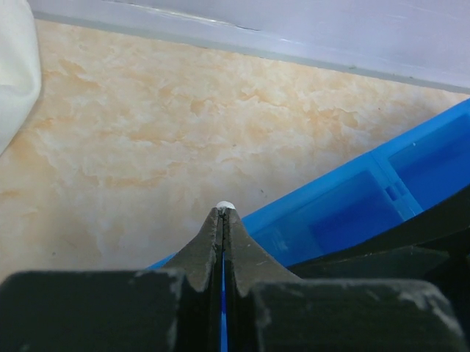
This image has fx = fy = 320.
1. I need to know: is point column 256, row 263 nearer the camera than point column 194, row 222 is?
yes
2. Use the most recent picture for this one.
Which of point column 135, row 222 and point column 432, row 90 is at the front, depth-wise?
point column 135, row 222
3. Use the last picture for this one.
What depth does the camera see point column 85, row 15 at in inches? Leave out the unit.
14.2
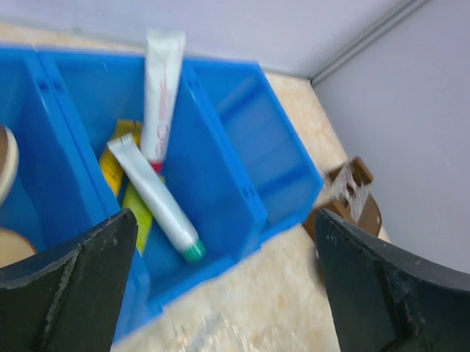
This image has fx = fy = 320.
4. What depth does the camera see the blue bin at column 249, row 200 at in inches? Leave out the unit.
13.0
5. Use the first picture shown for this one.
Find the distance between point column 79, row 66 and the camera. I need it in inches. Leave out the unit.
12.9
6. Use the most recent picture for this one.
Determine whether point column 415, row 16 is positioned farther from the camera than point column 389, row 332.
yes
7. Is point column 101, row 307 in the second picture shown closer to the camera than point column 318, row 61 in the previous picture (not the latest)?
yes
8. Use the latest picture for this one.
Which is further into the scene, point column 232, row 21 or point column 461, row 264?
point column 461, row 264
